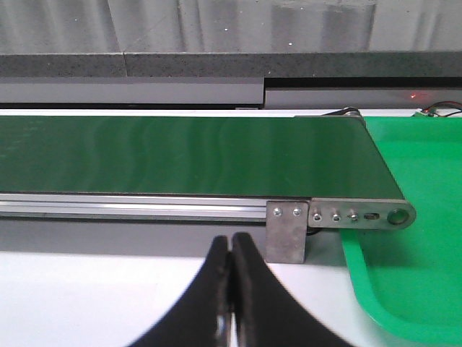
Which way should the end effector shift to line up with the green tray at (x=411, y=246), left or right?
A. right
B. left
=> A
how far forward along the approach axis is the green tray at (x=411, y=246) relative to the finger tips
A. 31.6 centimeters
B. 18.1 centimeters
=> B
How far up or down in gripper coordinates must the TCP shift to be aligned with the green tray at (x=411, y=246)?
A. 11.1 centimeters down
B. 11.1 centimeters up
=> A
